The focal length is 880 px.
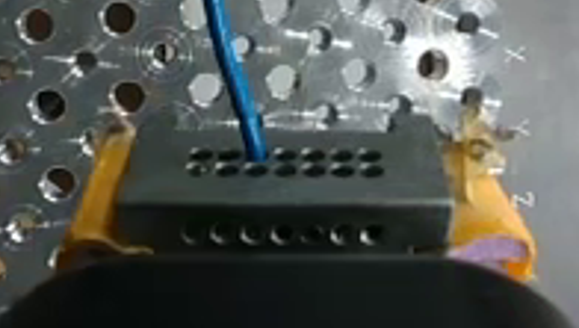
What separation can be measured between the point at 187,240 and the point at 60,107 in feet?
0.405

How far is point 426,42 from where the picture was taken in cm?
23.3

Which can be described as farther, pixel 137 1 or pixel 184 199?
pixel 137 1

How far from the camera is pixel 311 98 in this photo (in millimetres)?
231

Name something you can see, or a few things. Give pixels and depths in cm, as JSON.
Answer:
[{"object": "black connector", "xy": [279, 178], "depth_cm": 11.3}]

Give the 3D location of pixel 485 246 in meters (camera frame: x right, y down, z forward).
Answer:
(0.025, 0.010, 0.113)

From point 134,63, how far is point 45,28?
0.076 feet

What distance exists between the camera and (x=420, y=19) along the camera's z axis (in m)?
0.231

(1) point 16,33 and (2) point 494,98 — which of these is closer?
(1) point 16,33

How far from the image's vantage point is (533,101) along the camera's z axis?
9.48 inches

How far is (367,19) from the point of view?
229 millimetres

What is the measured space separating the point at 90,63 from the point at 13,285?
2.37 inches

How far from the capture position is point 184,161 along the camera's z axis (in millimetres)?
116

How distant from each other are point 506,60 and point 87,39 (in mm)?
111

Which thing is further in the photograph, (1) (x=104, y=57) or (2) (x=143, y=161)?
(1) (x=104, y=57)

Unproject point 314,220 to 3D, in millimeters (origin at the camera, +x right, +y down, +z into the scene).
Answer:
(3, 7, 108)

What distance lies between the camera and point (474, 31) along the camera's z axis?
0.234 meters

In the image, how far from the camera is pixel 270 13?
225mm
